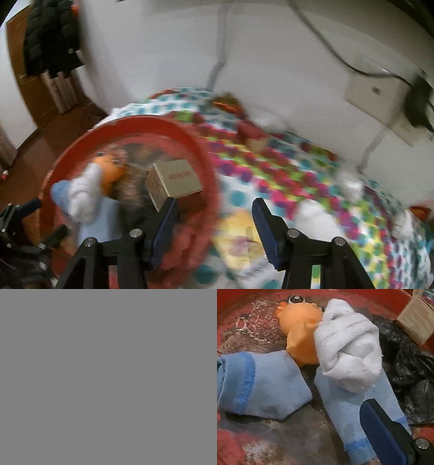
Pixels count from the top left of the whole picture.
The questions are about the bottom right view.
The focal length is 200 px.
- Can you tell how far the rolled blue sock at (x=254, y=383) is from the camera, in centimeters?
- 13.6 cm
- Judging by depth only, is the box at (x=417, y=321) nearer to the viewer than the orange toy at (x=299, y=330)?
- no
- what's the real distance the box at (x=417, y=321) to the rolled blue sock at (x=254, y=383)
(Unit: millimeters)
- 176 mm
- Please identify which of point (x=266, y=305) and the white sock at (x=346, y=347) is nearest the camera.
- the white sock at (x=346, y=347)
